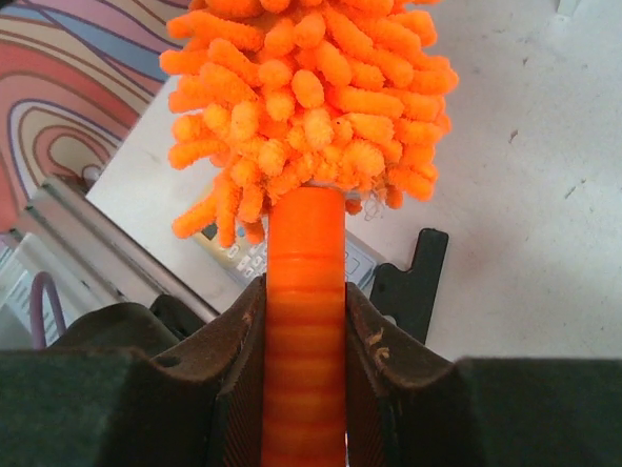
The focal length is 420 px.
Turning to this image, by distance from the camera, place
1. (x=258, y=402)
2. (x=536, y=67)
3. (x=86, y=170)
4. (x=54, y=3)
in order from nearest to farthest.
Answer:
(x=258, y=402) < (x=536, y=67) < (x=54, y=3) < (x=86, y=170)

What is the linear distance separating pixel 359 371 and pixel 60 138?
1.541ft

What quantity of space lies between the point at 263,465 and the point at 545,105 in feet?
1.009

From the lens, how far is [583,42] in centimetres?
30.5

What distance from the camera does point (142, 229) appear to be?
38.9 cm

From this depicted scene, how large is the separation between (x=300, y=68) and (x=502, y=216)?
0.730 feet

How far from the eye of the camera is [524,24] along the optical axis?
0.323 metres

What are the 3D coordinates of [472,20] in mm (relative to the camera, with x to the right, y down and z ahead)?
(131, -174, 339)

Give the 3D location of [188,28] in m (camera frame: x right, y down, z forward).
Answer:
(-0.034, -0.058, 0.118)

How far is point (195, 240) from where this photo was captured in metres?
0.352

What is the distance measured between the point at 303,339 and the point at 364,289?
189mm

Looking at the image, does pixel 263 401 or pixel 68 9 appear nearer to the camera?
pixel 263 401

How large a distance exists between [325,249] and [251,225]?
0.087ft

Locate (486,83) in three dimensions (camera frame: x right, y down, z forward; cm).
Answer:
(13.5, -11.5, 32.0)

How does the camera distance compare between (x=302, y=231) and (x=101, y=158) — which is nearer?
(x=302, y=231)

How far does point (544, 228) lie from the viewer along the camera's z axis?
0.277m

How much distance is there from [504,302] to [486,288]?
1.4 cm

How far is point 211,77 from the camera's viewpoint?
0.353ft

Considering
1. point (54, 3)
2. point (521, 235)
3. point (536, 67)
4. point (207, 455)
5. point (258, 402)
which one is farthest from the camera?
point (54, 3)

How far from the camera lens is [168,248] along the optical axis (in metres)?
0.373

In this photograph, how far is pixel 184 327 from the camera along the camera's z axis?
334 mm

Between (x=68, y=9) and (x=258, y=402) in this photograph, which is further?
(x=68, y=9)

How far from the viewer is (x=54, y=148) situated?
0.442 m
